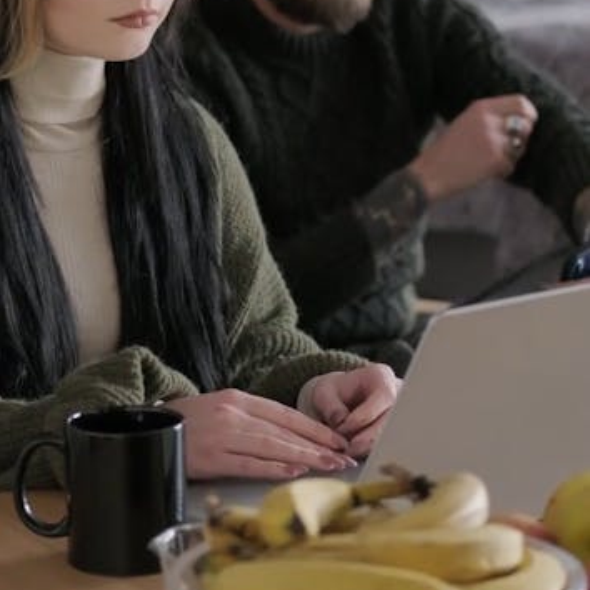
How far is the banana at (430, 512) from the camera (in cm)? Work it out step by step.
Endpoints: (364, 524), (488, 520)
Physical size: about 7.0 cm
Size in pixels = sqrt((488 - 364)^2 + (524 - 520)^2) = 124 px
Focal length: about 3310 px
Depth = focal length * physical size / size in pixels = 3310 * 7.0 / 124 = 186.9 cm
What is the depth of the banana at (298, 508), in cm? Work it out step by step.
Endpoints: (256, 522), (352, 494)
Physical size: about 5.6 cm
Size in pixels = sqrt((352 - 256)^2 + (522 - 494)^2) = 100 px
Depth = focal length * physical size / size in pixels = 3310 * 5.6 / 100 = 185.4 cm
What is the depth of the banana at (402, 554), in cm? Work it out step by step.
Endpoints: (302, 554), (524, 541)
Physical size: about 12.0 cm
Size in pixels = sqrt((524 - 302)^2 + (554 - 541)^2) = 222 px
Depth = focal length * physical size / size in pixels = 3310 * 12.0 / 222 = 178.9 cm
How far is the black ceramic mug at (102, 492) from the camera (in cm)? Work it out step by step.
Endpoints: (14, 492), (185, 492)
Physical size: about 11.3 cm
Size in pixels = 185 - 14 = 171 px
Depth = focal length * physical size / size in pixels = 3310 * 11.3 / 171 = 218.7 cm
